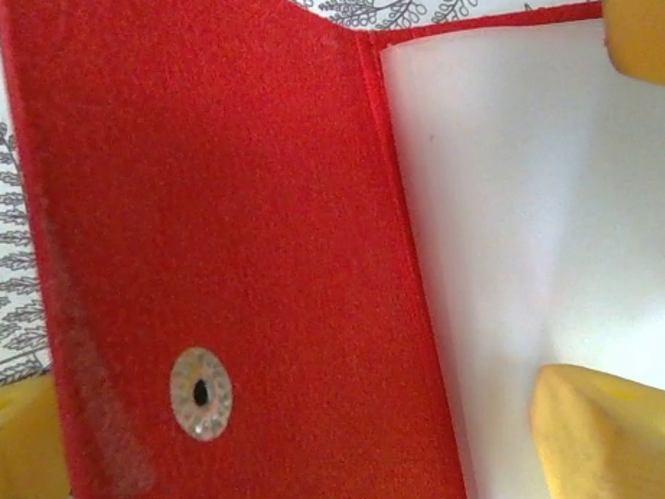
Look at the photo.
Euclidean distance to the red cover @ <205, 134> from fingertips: 5.1 cm
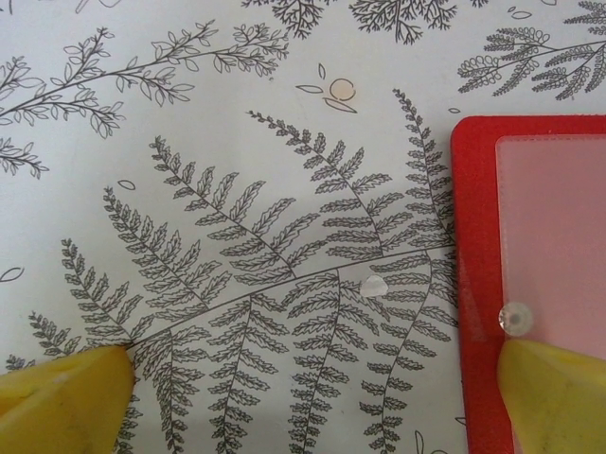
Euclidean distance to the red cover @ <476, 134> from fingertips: 7.4 cm
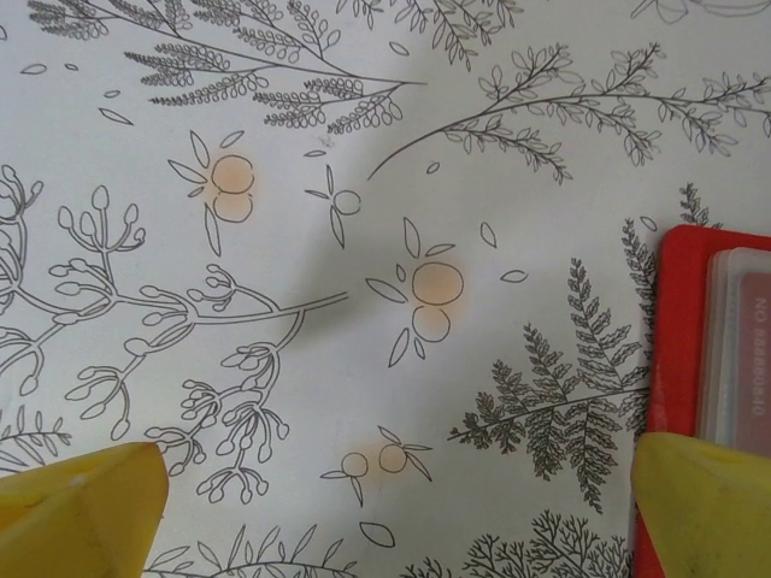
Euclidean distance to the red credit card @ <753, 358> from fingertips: 9.3 cm
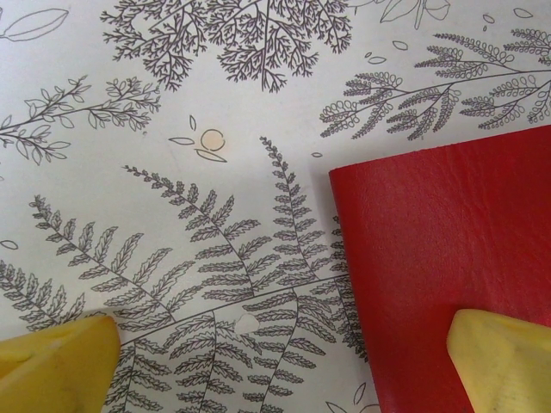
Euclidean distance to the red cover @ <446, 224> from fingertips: 5.5 cm
